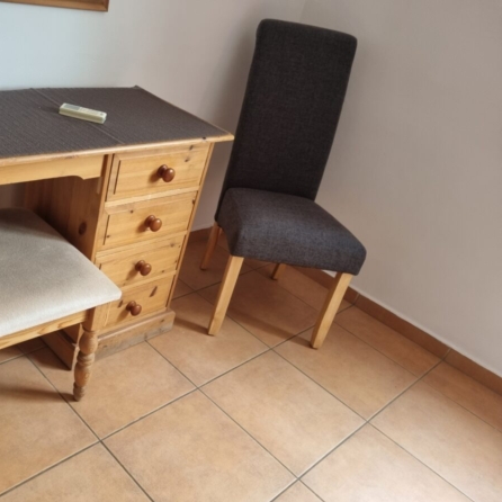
Would you say the point at (353, 308) or the chair seat cushion at (6, 274) is farther from the camera? Answer: The point at (353, 308).
Is it the beige floor tile at (6, 432) or the dark grey upholstered chair that's farther from the camera? Answer: The dark grey upholstered chair.
I want to know how far the beige floor tile at (6, 432) is from the dark grey upholstered chair at (287, 163). Answer: 1.24 m.
The chair seat cushion at (6, 274) and the point at (252, 365): distance? Answer: 0.90 m.
distance from camera to the point at (252, 365)? Answer: 2.21 m.
How far is the point at (444, 19) from where the picture was taken? Answer: 2.20 m.
From the viewpoint of this shot, is the point at (451, 36) under 5 m away? Reply YES or NO. Answer: YES.
